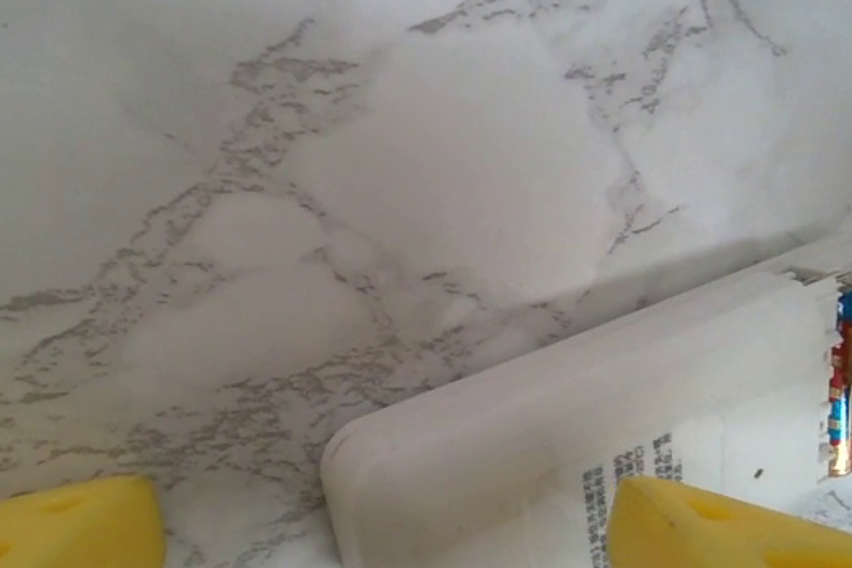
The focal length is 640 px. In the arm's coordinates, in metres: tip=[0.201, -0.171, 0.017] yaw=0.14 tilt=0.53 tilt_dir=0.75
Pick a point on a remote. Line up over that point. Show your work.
Remote: pixel (509, 473)
Going straight down, the gripper lands at: (382, 506)
Offset right in the image ≈ 0.017 m
Offset up in the image ≈ 0.005 m
Image right, in the arm's axes = (cos(yaw), sin(yaw)) = (cos(0.14), sin(0.14)) = (0.990, 0.140)
Image up, in the arm's axes = (-sin(yaw), cos(yaw)) = (-0.140, 0.990)
Move = offset right · image right + offset up · image up = 0.017 · (0.990, 0.140) + 0.005 · (-0.140, 0.990) = (0.016, 0.007) m
Target = tip + move = (0.201, -0.171) + (0.016, 0.007) = (0.217, -0.164) m
Length of the move = √(0.016² + 0.007²) = 0.017 m
Lined up before the move (within 0.02 m)? 0.017 < 0.02, so yes
